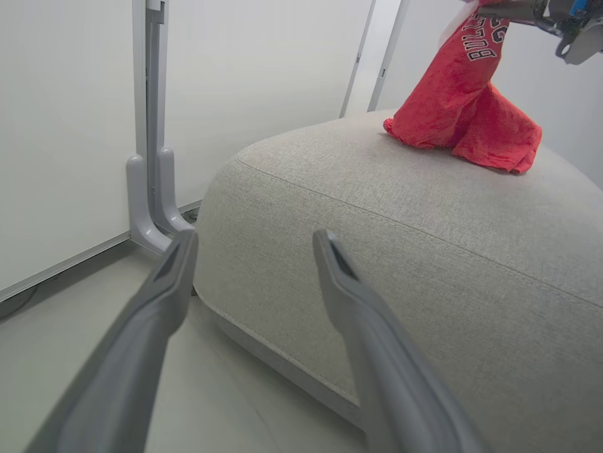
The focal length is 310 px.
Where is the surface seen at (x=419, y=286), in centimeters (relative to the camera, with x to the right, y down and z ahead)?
(10.8, 5.5, 30.0)

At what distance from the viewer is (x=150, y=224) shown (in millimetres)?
643

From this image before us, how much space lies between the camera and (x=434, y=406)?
0.180 feet

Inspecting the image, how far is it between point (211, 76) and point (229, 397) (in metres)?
0.635

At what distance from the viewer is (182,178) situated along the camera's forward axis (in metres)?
0.724

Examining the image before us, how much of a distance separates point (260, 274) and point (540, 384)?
279mm

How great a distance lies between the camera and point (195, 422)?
1.390ft

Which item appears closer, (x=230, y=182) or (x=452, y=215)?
(x=452, y=215)

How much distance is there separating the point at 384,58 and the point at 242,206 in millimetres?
1270

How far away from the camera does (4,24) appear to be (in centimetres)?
30.4

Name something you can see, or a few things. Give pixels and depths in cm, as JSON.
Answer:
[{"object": "grey seat", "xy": [429, 221], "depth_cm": 31.2}]

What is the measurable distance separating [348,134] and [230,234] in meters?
0.238

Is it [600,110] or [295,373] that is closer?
[295,373]

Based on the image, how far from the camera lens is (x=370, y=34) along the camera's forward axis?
1.321m

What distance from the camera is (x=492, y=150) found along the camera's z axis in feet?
1.400

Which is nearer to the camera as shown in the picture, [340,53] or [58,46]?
[58,46]

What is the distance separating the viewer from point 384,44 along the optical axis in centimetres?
131.7

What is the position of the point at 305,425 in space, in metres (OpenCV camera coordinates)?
(0.006, 0.294, 0.462)
